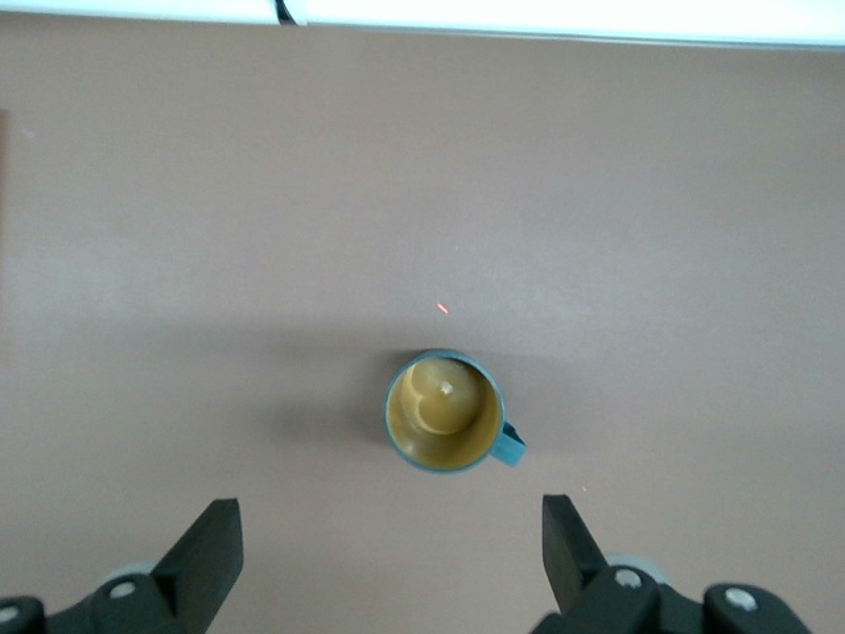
required lateral move for the cup - Right
remaining fingertip advance to the cup - 261 millimeters
